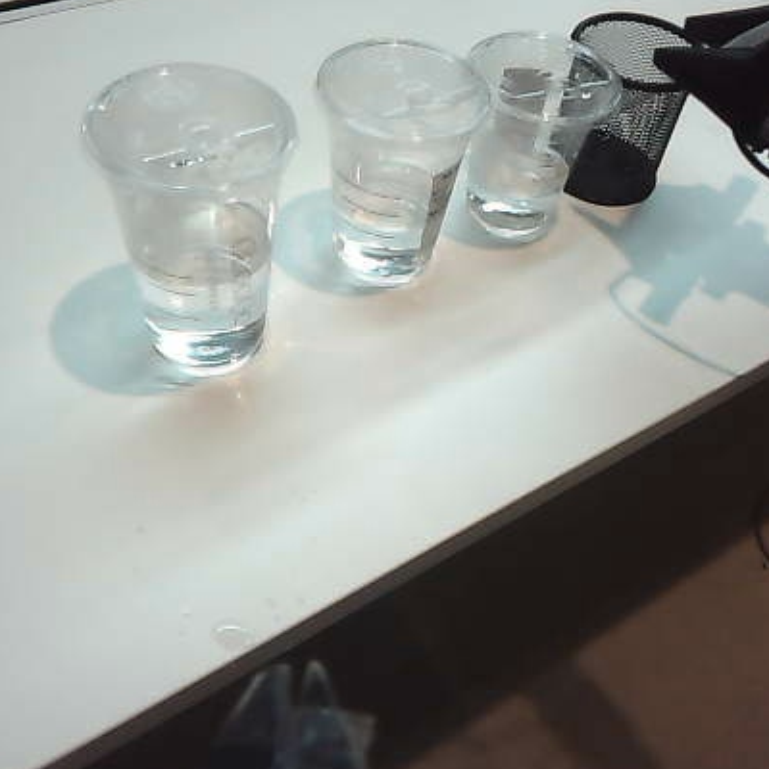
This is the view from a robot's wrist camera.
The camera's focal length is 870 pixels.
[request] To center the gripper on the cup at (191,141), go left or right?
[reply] left
